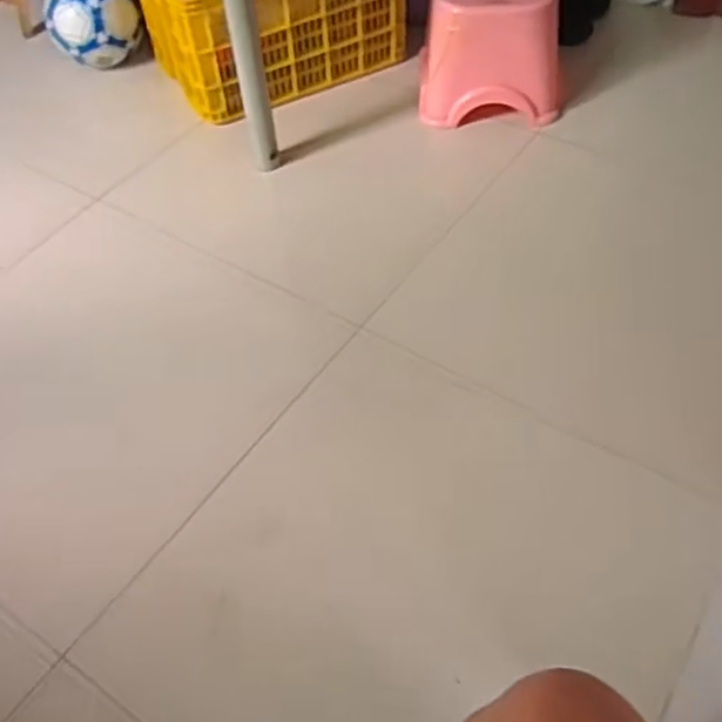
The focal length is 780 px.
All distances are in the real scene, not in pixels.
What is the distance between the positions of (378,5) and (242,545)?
43.31 inches

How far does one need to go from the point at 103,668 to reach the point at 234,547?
0.20 metres

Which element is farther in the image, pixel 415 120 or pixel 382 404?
pixel 415 120

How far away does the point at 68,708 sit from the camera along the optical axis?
901mm

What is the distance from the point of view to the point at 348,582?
965 mm

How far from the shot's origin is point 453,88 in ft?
4.66

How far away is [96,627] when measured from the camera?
933 millimetres

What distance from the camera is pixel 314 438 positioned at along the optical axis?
3.539ft

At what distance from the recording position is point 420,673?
0.93 m

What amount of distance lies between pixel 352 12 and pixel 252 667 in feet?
3.95

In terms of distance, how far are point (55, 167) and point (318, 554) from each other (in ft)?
4.31

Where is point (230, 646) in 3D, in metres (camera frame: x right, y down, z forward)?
(-0.157, 0.344, 0.951)

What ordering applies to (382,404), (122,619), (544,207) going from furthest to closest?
(544,207) > (382,404) > (122,619)

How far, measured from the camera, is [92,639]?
0.93 metres

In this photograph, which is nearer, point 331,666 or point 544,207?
point 331,666

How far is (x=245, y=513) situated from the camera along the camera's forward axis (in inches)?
39.30

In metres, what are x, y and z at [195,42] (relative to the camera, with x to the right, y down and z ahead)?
(-0.308, -0.592, 1.436)

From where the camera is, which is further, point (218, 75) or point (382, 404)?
point (218, 75)

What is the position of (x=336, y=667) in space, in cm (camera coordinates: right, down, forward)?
(-2.9, 36.7, 94.6)

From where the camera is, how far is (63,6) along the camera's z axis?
157.7 cm

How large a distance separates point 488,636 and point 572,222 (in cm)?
83.3

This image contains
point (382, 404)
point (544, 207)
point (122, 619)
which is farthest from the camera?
point (544, 207)

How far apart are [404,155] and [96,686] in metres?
1.05
